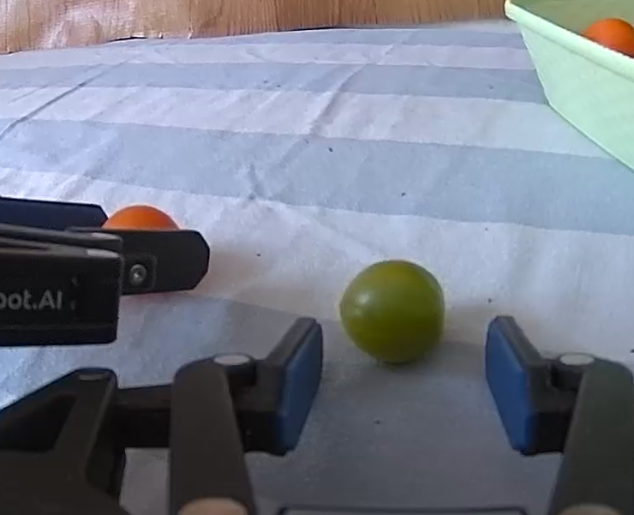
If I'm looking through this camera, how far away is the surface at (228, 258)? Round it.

23 cm or so.

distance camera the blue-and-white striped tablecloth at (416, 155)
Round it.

27 cm, roughly.

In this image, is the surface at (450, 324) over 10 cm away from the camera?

Yes

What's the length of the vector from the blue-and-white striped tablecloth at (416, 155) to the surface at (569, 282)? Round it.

I get 11 cm.

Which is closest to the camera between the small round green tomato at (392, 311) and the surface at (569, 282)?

Going with the small round green tomato at (392, 311).

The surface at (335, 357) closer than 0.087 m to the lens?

No

